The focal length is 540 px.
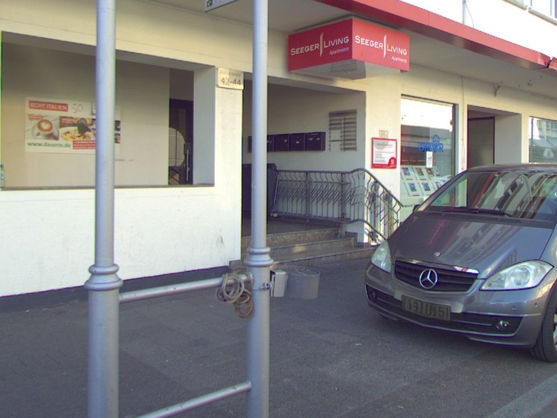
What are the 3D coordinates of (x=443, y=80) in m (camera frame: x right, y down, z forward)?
(3.23, -2.42, 10.39)

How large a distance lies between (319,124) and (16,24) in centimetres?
561

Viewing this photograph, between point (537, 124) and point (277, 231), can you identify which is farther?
point (537, 124)

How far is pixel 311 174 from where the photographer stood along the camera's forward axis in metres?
9.97

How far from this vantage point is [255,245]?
7944 mm

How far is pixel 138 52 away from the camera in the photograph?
6.28m

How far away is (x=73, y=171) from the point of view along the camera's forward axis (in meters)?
7.78

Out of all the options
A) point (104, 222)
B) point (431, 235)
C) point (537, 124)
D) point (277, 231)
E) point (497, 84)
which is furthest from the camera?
point (537, 124)

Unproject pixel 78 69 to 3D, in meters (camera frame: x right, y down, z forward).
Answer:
(-2.89, -1.93, 7.73)

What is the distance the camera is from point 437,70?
1025 centimetres

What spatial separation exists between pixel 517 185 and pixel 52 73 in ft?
20.7

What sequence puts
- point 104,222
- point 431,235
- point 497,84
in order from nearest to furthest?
1. point 431,235
2. point 104,222
3. point 497,84

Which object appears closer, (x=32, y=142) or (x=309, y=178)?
(x=32, y=142)

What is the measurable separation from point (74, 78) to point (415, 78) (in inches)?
231

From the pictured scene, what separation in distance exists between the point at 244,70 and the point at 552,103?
10.1 meters

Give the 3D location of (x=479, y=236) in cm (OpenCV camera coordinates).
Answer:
(171, 22, 458)

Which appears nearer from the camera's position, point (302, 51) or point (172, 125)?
point (302, 51)

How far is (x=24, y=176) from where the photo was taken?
24.0 feet

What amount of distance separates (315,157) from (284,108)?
1255 mm

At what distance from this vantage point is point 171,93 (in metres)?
8.71

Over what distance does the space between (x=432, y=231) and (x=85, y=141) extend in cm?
525

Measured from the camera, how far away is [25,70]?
727 centimetres

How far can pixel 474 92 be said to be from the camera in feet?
36.9
